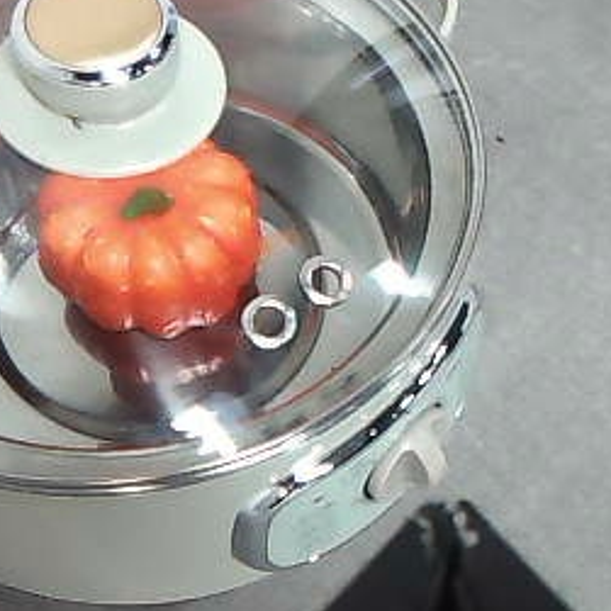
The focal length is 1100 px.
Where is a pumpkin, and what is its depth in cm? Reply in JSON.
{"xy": [154, 251], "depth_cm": 38.2}
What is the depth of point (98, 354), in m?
0.442
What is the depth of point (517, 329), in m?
0.511
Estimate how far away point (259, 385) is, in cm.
42.8
